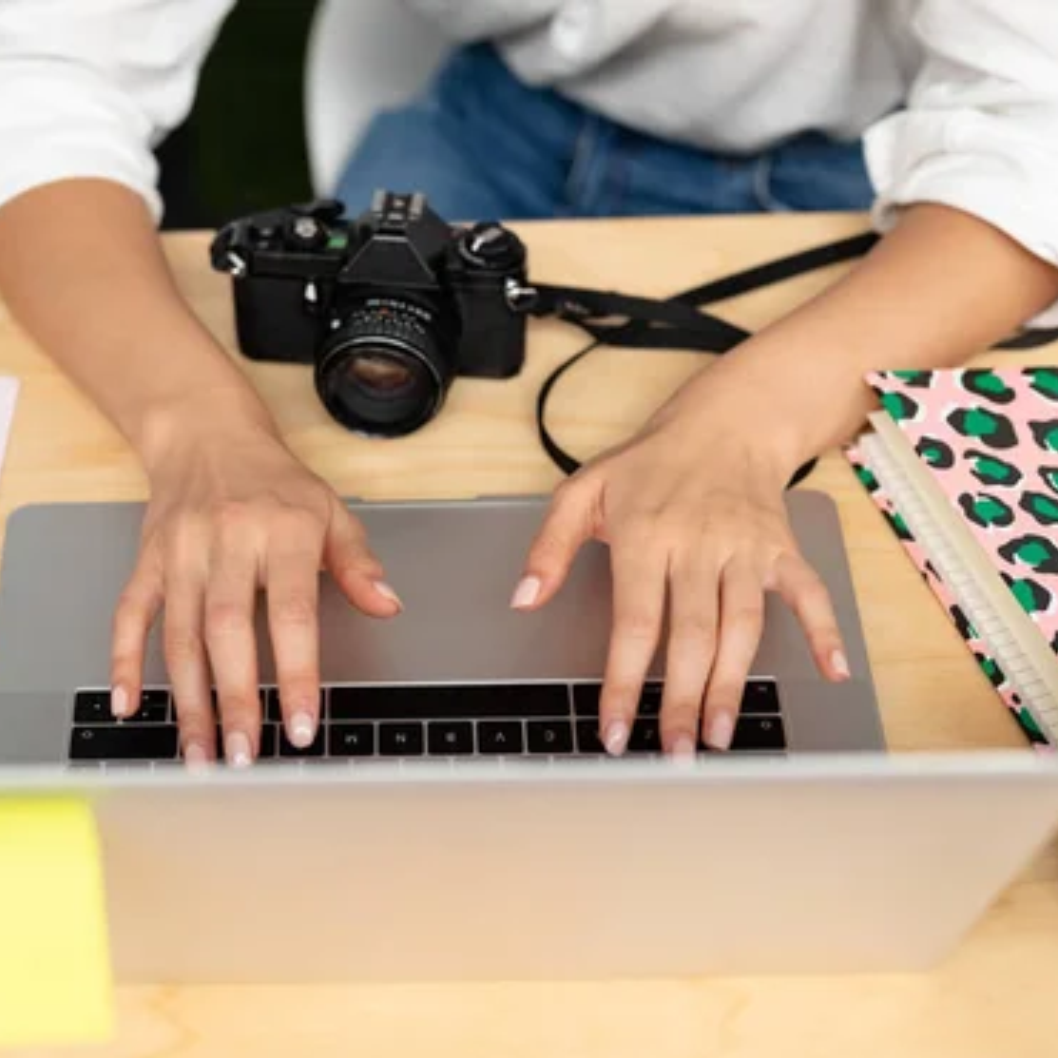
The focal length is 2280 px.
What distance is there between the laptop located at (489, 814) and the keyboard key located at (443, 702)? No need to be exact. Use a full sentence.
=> The vector from the laptop located at (489, 814) to the keyboard key located at (443, 702) has a length of 0.16 m.
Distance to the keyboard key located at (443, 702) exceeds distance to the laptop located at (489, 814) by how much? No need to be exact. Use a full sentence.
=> In this image, the keyboard key located at (443, 702) is behind the laptop located at (489, 814) by roughly 0.16 m.
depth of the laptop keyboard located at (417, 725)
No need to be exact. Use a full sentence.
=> The estimated depth of the laptop keyboard located at (417, 725) from the camera is 0.79 m.
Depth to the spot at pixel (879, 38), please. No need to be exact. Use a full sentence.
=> From the viewpoint of this photo, the spot at pixel (879, 38) is 1.09 m away.
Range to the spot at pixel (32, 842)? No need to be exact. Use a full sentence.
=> In this image, the depth of the spot at pixel (32, 842) is roughly 0.64 m.
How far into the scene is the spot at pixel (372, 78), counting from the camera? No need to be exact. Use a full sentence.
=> The camera is separated from the spot at pixel (372, 78) by 1.20 m.
